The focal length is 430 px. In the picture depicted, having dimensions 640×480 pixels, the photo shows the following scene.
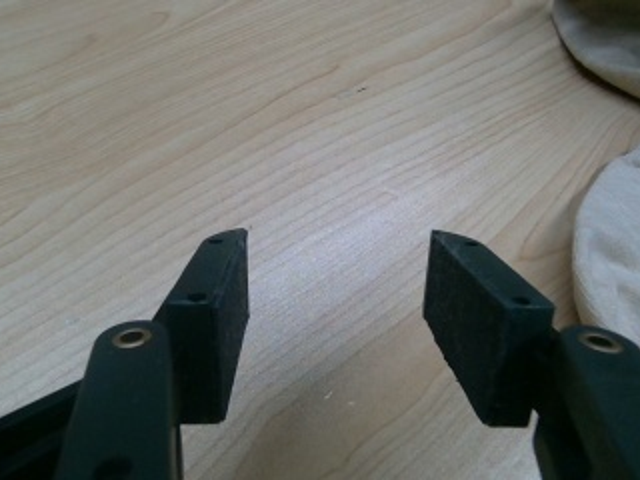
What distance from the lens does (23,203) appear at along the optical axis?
6.26 inches

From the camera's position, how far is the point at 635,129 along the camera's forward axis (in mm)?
209

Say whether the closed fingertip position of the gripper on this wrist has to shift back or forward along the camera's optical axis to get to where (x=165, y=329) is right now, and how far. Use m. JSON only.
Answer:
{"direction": "back", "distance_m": 0.044}

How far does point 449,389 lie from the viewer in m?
0.135

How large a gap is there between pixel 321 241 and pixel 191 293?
91 millimetres

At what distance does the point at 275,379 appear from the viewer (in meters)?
0.132

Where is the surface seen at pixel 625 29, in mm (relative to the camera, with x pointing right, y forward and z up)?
(157, 231, 109)

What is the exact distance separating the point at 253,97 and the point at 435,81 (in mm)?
91

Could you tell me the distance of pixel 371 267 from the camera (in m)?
0.157

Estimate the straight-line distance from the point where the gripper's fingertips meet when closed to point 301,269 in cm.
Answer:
4.2

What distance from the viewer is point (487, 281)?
3.14 inches

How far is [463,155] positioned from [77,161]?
0.164 metres

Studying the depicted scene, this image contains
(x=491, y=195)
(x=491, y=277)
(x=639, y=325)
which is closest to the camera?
(x=491, y=277)

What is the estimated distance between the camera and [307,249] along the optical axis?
15.9 centimetres

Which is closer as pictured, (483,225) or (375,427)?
(375,427)

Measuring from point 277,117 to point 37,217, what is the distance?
0.350 ft

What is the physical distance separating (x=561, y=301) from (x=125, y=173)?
0.171 m

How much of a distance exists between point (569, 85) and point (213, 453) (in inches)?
9.17

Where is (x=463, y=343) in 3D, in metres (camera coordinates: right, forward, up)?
(0.028, 0.087, -0.020)

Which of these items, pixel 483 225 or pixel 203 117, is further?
pixel 203 117

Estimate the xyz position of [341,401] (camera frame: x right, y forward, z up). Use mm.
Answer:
(6, 130, -48)

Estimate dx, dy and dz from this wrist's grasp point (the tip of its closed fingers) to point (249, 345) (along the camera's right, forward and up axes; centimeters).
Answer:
(-2.7, 2.4, -2.7)

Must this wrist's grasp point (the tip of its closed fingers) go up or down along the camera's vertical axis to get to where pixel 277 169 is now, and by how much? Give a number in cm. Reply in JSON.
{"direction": "up", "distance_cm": 3.6}

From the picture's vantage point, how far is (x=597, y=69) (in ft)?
0.734

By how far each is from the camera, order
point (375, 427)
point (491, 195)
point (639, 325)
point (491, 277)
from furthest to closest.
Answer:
1. point (491, 195)
2. point (639, 325)
3. point (375, 427)
4. point (491, 277)

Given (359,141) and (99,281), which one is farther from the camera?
(359,141)

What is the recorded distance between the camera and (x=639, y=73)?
0.716 feet
